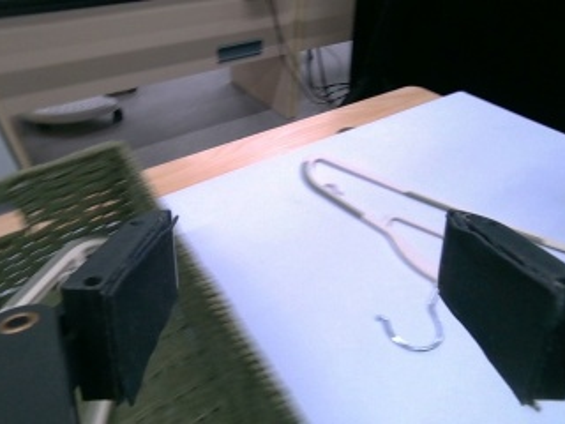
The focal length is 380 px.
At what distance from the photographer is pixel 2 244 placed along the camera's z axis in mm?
298

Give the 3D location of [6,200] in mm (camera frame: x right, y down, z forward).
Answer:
(-208, -9, 279)

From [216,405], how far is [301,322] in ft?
0.31

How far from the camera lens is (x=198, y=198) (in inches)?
17.60

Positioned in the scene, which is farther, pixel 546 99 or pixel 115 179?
pixel 546 99

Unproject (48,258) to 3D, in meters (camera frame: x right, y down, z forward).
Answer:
(-0.205, 0.041, 0.326)

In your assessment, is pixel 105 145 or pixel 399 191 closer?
pixel 105 145

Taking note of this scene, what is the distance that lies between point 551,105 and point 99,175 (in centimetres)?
113.4

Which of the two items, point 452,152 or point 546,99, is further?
point 546,99

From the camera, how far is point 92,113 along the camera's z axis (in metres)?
1.72

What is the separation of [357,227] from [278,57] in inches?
62.01

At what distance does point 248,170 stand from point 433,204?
22.9cm

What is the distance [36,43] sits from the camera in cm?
114.9

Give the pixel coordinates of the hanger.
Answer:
(387, 227)

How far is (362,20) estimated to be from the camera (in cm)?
146.3

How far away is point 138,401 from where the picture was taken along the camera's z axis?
26.8 cm

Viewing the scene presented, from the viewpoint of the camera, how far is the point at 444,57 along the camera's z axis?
1294 mm

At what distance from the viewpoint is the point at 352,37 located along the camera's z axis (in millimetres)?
1513
